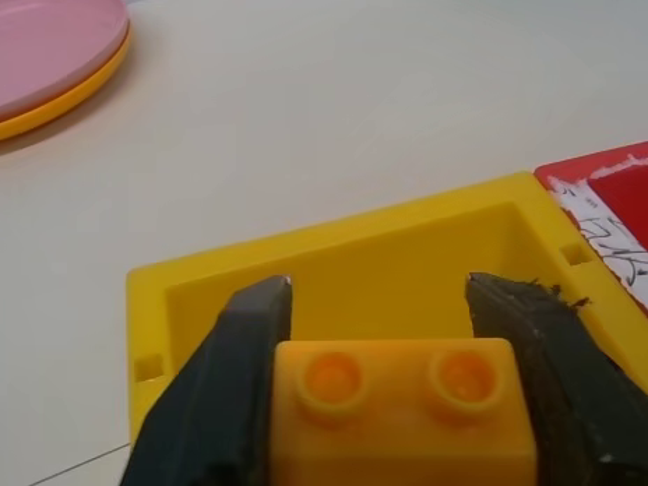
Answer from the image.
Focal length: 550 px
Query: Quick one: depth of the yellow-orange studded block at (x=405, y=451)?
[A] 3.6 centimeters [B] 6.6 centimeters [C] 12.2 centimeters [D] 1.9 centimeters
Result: B
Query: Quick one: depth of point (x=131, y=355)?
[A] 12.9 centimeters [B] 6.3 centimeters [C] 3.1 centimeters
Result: A
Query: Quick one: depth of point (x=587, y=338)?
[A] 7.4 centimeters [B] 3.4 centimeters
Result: A
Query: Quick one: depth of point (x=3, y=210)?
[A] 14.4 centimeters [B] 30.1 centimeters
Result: B
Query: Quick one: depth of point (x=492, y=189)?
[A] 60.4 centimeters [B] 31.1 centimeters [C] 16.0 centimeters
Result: C
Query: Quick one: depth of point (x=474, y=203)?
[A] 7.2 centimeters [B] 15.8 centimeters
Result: B
